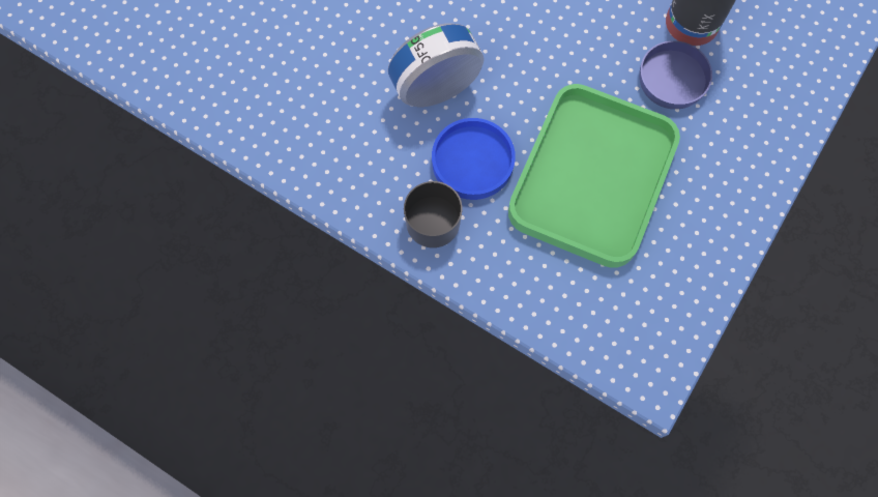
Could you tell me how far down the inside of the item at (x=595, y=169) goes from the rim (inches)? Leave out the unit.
0.5
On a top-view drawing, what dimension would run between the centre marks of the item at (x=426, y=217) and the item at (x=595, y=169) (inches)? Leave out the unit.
6.1
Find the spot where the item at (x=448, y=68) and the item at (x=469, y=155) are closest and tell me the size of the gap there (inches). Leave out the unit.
1.1
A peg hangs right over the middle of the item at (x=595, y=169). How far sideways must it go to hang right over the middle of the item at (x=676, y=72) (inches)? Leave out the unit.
5.2
